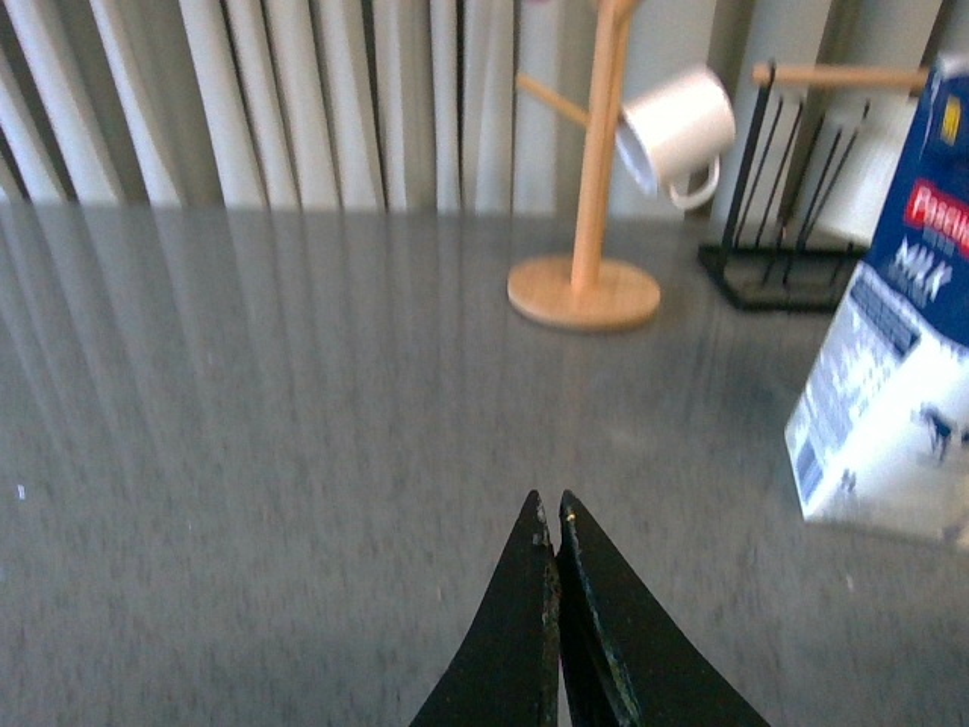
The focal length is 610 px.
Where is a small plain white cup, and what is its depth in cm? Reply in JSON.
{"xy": [679, 127], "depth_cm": 42.2}
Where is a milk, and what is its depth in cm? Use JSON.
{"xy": [892, 377], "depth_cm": 25.2}
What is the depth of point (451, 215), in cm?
71.3
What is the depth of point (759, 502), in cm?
30.9
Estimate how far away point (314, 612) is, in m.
0.25
